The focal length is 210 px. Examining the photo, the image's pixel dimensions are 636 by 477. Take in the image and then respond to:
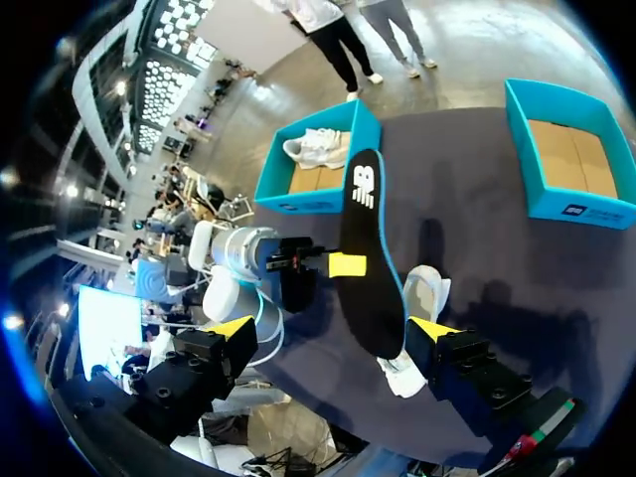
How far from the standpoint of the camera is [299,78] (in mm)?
2703

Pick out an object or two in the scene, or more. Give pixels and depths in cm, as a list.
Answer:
- insole (367, 249): 22.5 cm

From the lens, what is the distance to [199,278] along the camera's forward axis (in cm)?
220.8

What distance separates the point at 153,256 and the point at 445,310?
3392 mm

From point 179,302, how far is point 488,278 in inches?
136.56

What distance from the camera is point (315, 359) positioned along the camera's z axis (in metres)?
0.557

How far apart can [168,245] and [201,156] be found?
333.3 cm

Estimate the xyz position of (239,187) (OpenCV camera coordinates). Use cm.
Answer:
(-137.6, -85.4, 283.7)

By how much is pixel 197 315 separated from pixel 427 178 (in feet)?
12.958

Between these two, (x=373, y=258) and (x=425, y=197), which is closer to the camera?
(x=373, y=258)

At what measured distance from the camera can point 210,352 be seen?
6.2cm

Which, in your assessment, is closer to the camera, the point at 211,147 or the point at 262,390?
the point at 262,390

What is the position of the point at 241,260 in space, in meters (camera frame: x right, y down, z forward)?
(-0.152, 0.028, 0.331)

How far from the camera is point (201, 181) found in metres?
1.977

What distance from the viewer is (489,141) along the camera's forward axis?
0.374 meters

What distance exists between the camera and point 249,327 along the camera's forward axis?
0.321ft

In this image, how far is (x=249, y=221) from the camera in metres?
2.430

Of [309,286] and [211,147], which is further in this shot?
[211,147]
